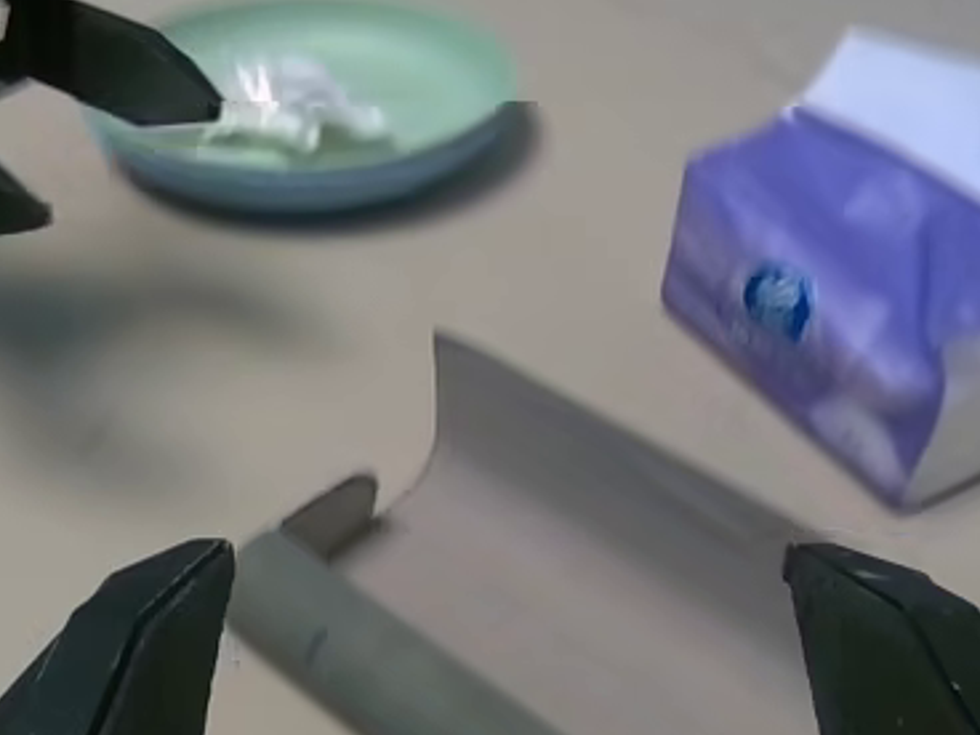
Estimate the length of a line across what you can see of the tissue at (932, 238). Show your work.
True span ≈ 13.4 cm
Edge pixels: (879, 493), (970, 57)
Span in the image = sqrt((970 - 879)^2 + (493 - 57)^2) = 445 px
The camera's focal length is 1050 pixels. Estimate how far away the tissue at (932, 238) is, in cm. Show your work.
Distance = focal length * true span / span in the image = 1050 * 13.4 / 445 = 31.6 cm
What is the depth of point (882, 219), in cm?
30.4
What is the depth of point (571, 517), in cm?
27.9
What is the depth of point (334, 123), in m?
0.420
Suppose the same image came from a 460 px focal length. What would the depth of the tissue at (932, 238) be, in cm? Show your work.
Distance = focal length * true span / span in the image = 460 * 13.4 / 445 = 13.9 cm
